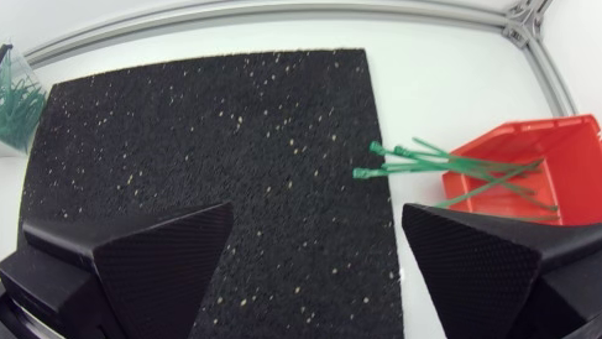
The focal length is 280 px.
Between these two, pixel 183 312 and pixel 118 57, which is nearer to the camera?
pixel 183 312

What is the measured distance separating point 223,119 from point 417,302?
0.32 metres

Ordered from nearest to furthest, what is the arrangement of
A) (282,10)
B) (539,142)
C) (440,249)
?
(440,249) < (539,142) < (282,10)

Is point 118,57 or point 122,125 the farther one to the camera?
point 118,57

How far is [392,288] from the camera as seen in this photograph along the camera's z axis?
27.0 cm

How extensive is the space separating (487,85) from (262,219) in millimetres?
394

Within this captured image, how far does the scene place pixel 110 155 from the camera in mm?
329

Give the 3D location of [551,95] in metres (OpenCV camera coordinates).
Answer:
(0.455, -0.119, 0.346)

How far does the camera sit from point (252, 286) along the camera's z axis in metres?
0.28

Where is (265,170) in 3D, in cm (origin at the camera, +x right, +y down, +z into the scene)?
(-4.1, 0.1, 31.8)

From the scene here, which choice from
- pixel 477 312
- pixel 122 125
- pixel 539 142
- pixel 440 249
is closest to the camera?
pixel 477 312

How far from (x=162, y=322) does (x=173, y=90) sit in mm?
356

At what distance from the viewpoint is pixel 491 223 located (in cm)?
6.6

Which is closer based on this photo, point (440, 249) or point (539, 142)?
point (440, 249)

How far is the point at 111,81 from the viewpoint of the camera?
0.37m

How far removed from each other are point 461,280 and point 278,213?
0.24 metres

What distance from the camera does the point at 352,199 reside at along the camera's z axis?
304 millimetres

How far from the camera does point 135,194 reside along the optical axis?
311mm

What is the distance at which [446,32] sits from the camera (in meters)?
0.41

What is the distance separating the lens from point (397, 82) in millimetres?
369

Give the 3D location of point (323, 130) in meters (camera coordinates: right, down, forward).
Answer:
(0.026, -0.046, 0.332)

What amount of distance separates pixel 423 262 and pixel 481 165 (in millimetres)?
219

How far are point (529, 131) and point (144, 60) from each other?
21.78 inches
